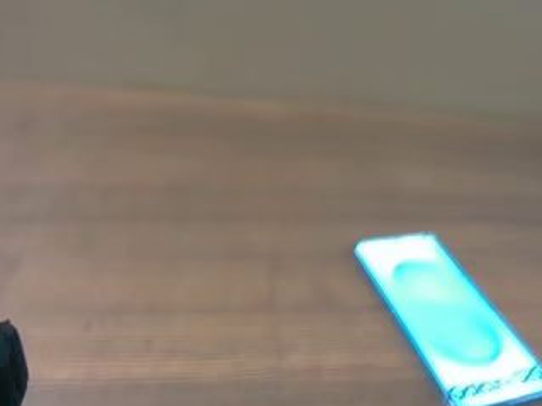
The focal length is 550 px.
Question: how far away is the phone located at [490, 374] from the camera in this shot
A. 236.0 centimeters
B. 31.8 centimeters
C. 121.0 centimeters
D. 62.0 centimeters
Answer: B

